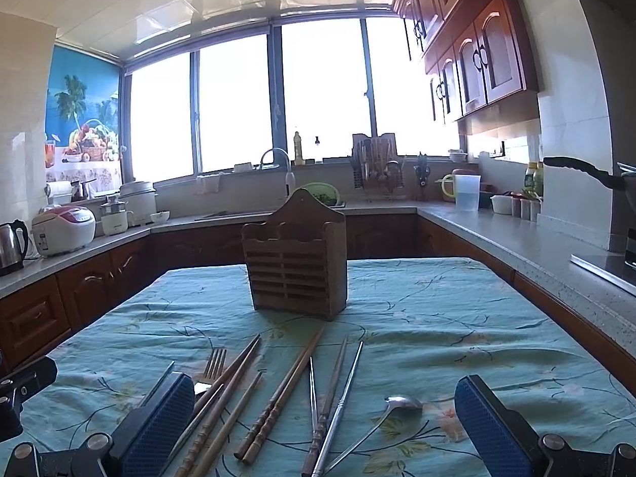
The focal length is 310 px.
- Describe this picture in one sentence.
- A gripper reaches over a cloth-covered table with chopsticks, a fork, a spoon and a slatted holder on it, in a kitchen with counters, cabinets and bright windows.
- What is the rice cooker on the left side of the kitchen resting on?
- The rice cooker is resting on the countertop.
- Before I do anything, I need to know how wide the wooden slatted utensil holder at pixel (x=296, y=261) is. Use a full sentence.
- To fit around the wooden slatted utensil holder at pixel (x=296, y=261), the fingers should spread 0.16 m.
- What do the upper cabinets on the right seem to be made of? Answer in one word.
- Wood
